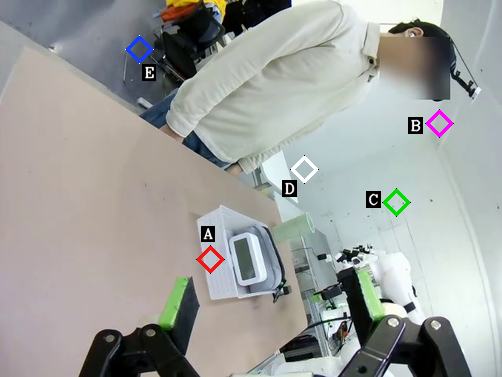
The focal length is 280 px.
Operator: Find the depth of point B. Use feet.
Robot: ~10.7 feet.
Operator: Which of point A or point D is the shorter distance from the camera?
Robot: Point A.
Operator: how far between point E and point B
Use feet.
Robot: ~12.5 feet.
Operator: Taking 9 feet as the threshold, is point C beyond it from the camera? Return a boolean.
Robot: True
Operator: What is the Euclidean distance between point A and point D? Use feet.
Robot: ~11.6 feet.
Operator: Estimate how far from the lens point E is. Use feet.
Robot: ~7.7 feet.
